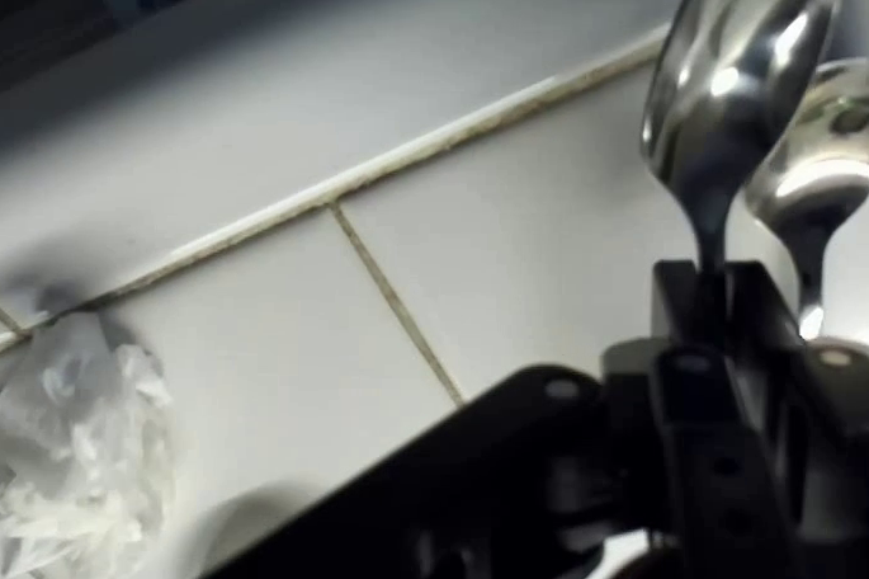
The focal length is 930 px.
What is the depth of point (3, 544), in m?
0.199
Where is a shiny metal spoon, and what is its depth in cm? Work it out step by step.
Location: (747, 39)
Edge pixels: (660, 57), (792, 115)
Apparent size = sqrt((792 - 660)^2 + (115 - 57)^2) = 144 px
True size: about 2.3 cm
Depth = focal length * true size / apparent size = 930 * 2.3 / 144 = 14.9 cm
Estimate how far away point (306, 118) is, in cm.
17.2
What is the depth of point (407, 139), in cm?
17.6
